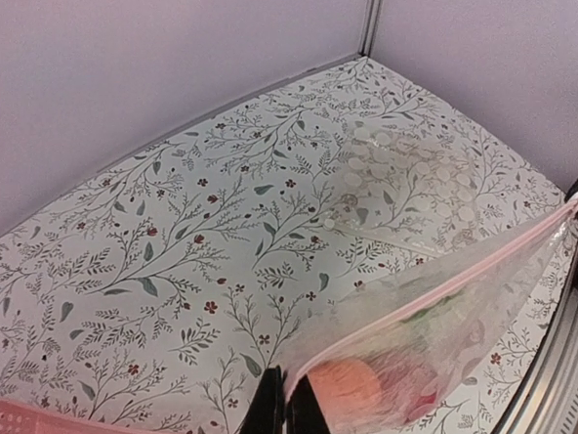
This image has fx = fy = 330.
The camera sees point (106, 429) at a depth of 24.5 centimetres.
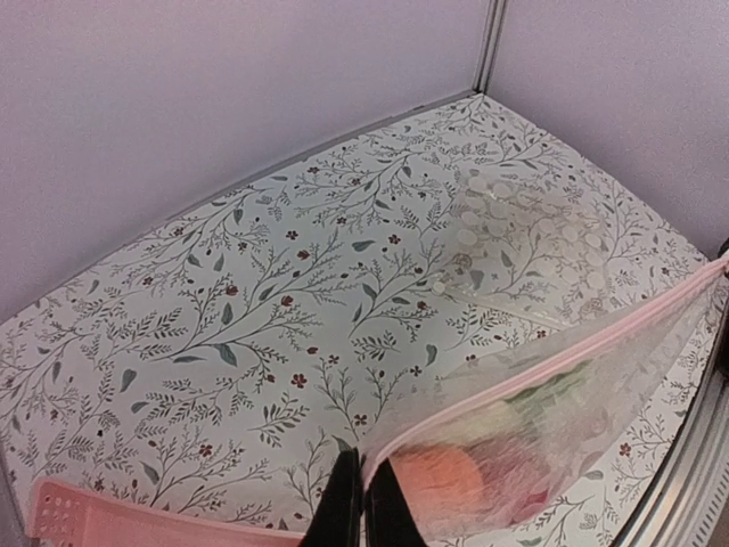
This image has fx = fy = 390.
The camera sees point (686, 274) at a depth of 52.4 centimetres.
